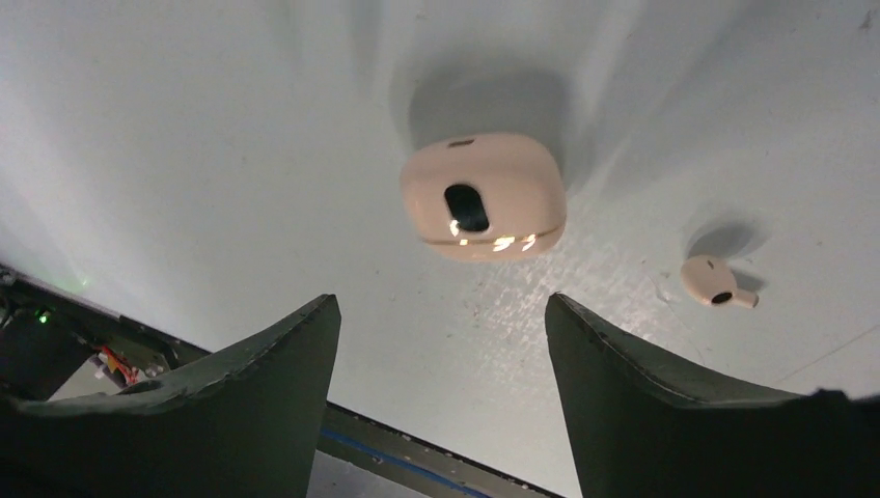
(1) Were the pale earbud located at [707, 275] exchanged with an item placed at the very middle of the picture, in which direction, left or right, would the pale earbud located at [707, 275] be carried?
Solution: left
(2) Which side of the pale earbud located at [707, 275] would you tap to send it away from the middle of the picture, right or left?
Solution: left
